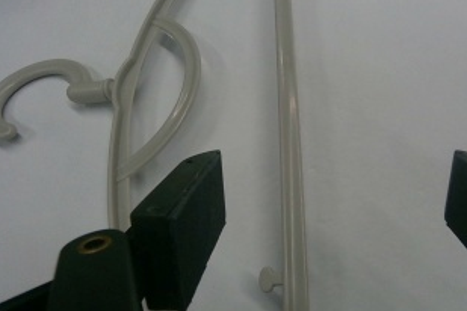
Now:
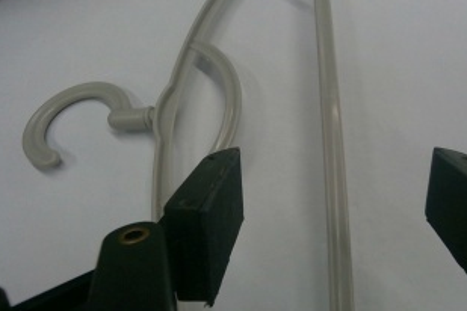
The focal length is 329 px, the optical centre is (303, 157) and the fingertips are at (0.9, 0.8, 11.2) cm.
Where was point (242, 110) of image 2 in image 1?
[203, 83]
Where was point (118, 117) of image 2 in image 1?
[77, 89]
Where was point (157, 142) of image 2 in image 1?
[116, 111]
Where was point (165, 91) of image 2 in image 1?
[125, 63]
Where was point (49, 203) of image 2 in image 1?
[4, 175]
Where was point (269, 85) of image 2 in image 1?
[231, 59]
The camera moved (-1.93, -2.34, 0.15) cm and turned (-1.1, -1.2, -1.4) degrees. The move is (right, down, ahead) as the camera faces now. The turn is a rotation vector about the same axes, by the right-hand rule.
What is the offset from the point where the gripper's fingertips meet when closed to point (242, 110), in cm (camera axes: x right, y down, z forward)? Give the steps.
In image 1: (203, 83)
Lens distortion: small
Corrected for the turn = (203, 83) rotated by (1.1, 1.2, 1.4) degrees = (212, 74)
Parallax in y = 74 − 110 = -36 px
Pixels from centre = 74 − 157 = -83 px
Depth = (focal length × move down − pixels from centre × move ahead) / parallax = (329 × (-2.34) − (-83) × 0.15) / (-36) = (-769.86 − (-12.45)) / (-36) = -757.41 / (-36) = 21.0 cm
Right of the camera = (x − centre x) × depth / focal length = (242 − 303) × 21.0 / 329 = -3.9 cm
Down from the camera = (y − centre y) × depth / focal length = (110 − 157) × 21.0 / 329 = -3.0 cm
Offset = (right, down, depth) − fingertips = (-3.9, -3.0, 21.0) − (0.9, 0.8, 11.2) = (-4.8, -3.8, 9.8) cm
If I closed now, would that point be between the fingertips? no
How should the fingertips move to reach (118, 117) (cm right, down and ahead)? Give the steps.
In image 1: (77, 89)
Lens distortion: small
Corrected for the turn = (77, 89) rotated by (1.1, 1.2, 1.4) degrees = (88, 78)
Parallax in y = 78 − 117 = -39 px
Pixels from centre = 78 − 157 = -79 px
Depth = (focal length × move down − pixels from centre × move ahead) / parallax = (329 × (-2.34) − (-79) × 0.15) / (-39) = (-769.86 − (-11.85)) / (-39) = -758.01 / (-39) = 19.4 cm
Right of the camera = (x − centre x) × depth / focal length = (118 − 303) × 19.4 / 329 = -10.9 cm
Down from the camera = (y − centre y) × depth / focal length = (117 − 157) × 19.4 / 329 = -2.4 cm
Offset = (right, down, depth) − fingertips = (-10.9, -2.4, 19.4) − (0.9, 0.8, 11.2) = (-11.8, -3.2, 8.2) cm
If I closed now, would that point be between the fingertips? no
